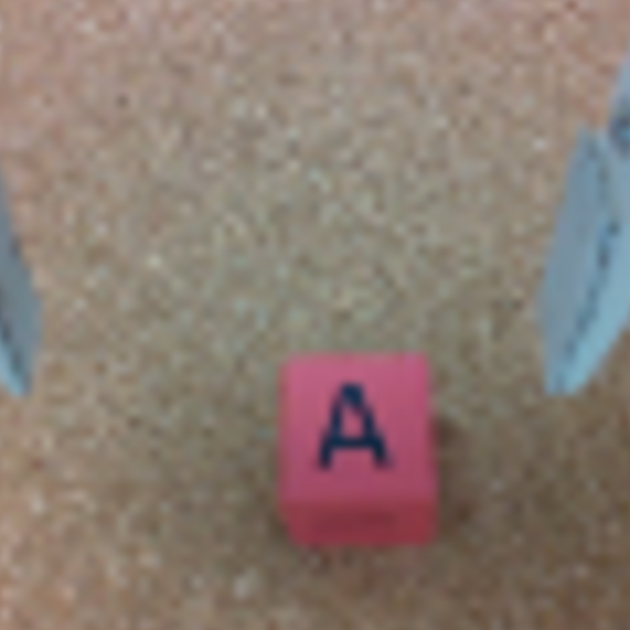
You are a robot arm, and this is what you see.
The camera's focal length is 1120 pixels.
Distance of point (197, 539) from the lens?
A. 28.3 centimetres
B. 19.5 centimetres

A

Please compute the straight-line distance between point (357, 304) and point (37, 122).
A. 12.1 centimetres
B. 20.4 centimetres

A

which is nearer, point (517, 80) or point (272, 603)
A. point (272, 603)
B. point (517, 80)

A

Tell me how far into the scene point (357, 304) sits, measured from the camera.
A. 49.0 centimetres
B. 76.8 centimetres
C. 31.3 centimetres

C

How far away from the viewer does point (421, 282) sit?
A. 51.4 centimetres
B. 31.4 centimetres

B

Work out how far point (112, 421) is from the camera's viewpoint.
A. 59.5 centimetres
B. 30.1 centimetres

B

What is the distance between the camera and point (37, 122)?
A. 75.0 centimetres
B. 7.9 centimetres
C. 35.4 centimetres
D. 16.7 centimetres

C

